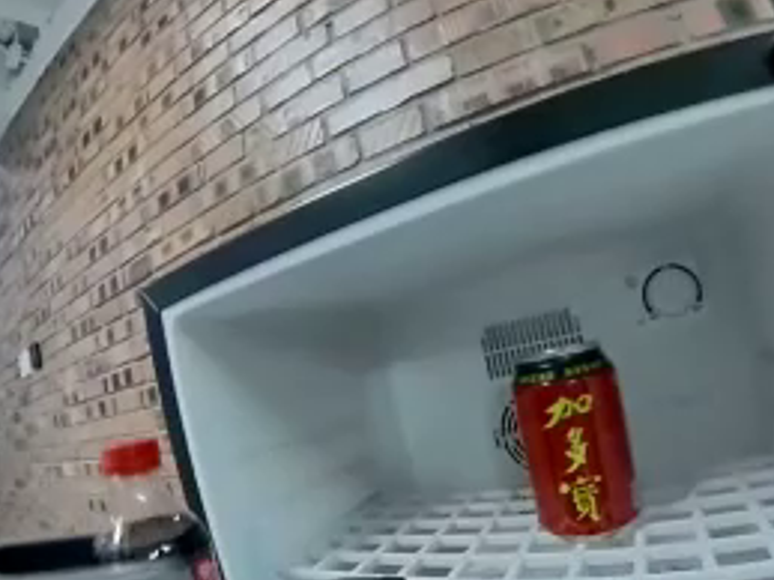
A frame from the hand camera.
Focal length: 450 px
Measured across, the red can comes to 0.060 meters.
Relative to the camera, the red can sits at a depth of 0.246 meters.
